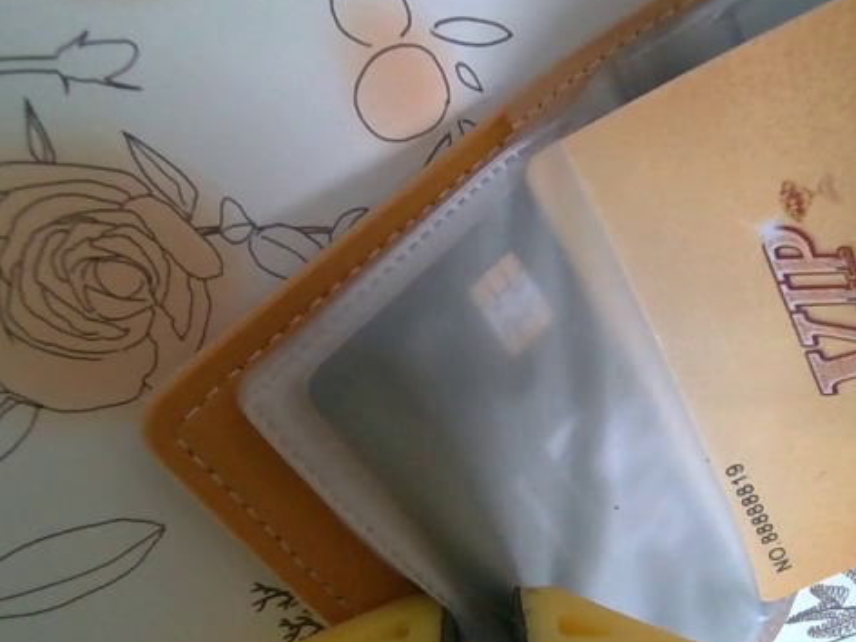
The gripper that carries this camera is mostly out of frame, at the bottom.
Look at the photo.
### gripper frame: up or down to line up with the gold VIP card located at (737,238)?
up

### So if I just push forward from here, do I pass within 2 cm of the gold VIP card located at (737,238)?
no

